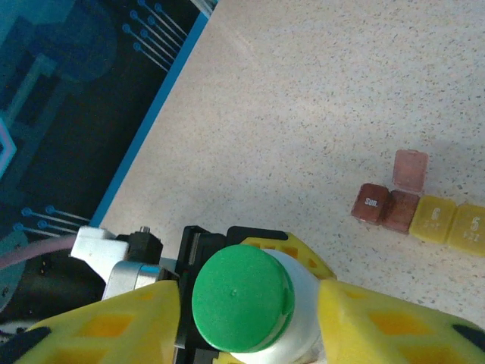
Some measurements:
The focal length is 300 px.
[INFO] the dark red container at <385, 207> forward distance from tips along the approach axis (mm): 186
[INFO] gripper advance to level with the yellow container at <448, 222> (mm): 145
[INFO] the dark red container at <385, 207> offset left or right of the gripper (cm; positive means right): +14
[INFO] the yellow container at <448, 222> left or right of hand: right
